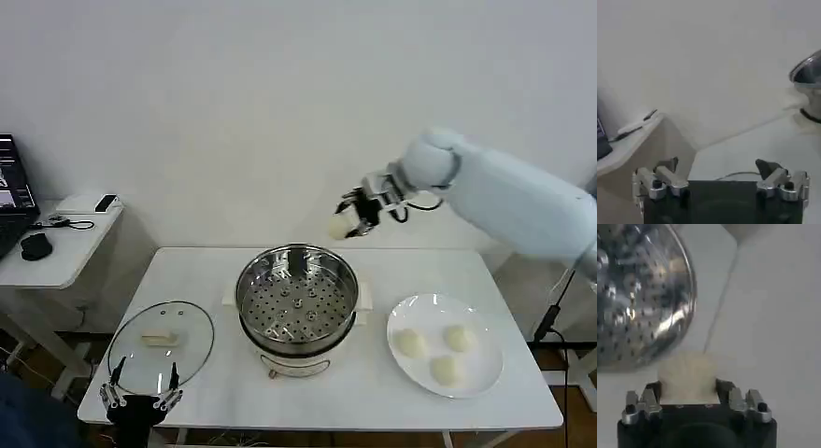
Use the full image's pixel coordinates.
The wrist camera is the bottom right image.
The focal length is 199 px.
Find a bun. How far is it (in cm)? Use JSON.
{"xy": [687, 380], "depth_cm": 19.3}
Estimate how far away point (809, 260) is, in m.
0.480
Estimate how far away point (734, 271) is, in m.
0.723
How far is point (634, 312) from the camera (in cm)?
37.5
